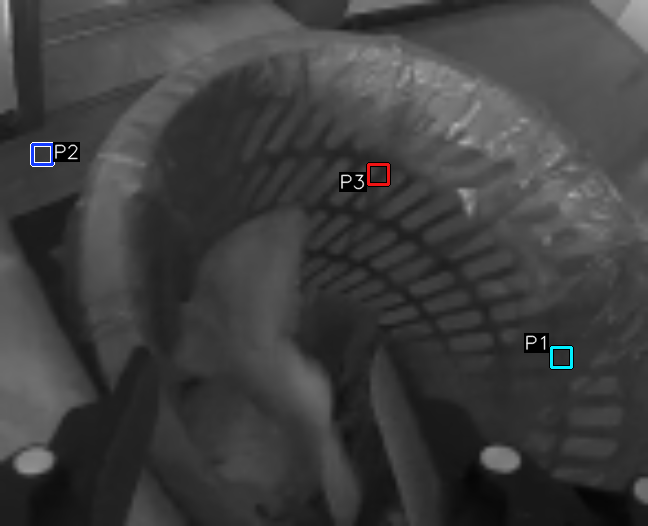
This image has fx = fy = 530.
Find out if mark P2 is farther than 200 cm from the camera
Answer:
no
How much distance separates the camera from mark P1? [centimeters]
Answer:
29.4 cm or so.
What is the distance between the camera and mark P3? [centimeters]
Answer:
Approximately 33.8 cm.
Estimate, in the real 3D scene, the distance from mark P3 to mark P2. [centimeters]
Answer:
About 97.5 cm apart.
